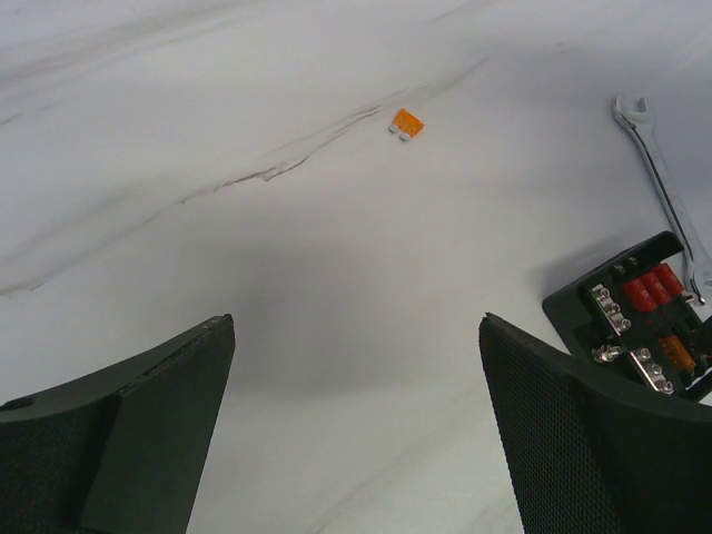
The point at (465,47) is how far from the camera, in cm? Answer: 32.4
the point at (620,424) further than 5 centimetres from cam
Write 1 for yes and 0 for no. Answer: 1
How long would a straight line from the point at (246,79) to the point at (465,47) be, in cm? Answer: 16.5
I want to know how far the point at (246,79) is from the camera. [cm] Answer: 27.9
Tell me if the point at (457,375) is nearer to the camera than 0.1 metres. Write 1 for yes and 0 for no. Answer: 0
